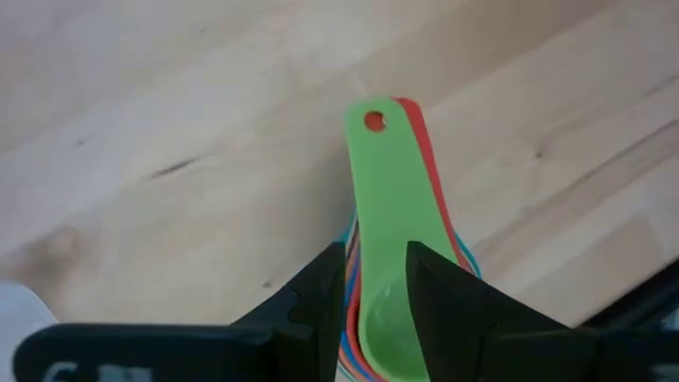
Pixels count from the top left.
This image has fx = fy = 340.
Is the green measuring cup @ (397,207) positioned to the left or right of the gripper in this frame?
Right, that's it.
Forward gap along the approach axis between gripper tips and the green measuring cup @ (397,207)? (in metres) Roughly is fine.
0.04 metres ahead.
